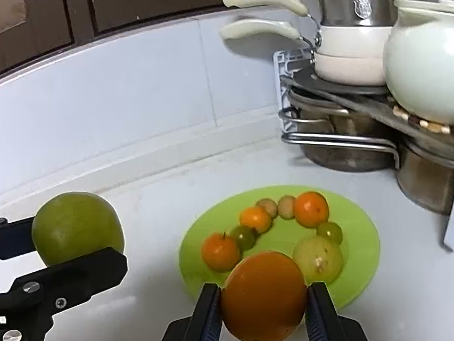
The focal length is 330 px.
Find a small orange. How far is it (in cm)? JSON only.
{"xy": [310, 205], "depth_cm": 37.2}
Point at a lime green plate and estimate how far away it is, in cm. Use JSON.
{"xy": [360, 244], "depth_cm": 34.3}
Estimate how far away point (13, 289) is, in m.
0.094
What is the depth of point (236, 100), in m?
0.576
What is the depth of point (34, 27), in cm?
40.8
